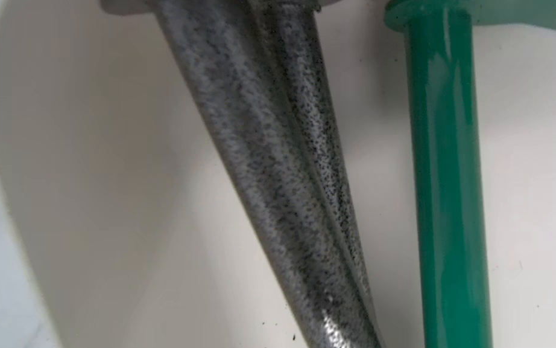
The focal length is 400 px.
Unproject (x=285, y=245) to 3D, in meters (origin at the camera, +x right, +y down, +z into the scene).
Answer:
(0.003, 0.017, 0.108)

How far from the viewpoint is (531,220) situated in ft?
0.439

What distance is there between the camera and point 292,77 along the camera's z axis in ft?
0.405

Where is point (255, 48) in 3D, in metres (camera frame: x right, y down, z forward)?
(-0.004, -0.029, 0.102)

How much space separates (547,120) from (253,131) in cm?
10.2

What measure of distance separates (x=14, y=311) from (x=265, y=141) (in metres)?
0.178

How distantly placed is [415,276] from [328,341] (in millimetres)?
55

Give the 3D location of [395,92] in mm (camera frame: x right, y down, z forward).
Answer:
(43, -28, 140)

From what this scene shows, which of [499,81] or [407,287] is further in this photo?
[407,287]

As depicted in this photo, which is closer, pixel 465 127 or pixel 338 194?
pixel 465 127

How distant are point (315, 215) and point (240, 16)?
50 mm

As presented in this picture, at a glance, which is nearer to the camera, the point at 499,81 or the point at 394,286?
the point at 499,81

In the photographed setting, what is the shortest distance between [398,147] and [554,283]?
77mm

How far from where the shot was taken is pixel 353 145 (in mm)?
150

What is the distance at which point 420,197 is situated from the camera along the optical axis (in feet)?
0.374

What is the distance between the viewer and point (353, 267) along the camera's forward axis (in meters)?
0.116

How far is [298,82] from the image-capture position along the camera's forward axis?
124 mm

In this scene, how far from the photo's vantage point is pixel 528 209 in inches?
5.25

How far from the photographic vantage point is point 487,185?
13.7 centimetres

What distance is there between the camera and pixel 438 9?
0.348 feet

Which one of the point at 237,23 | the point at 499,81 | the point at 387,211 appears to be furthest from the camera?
the point at 387,211

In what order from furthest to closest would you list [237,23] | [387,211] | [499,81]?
[387,211]
[499,81]
[237,23]

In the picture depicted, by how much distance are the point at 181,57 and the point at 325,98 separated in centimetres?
4.5
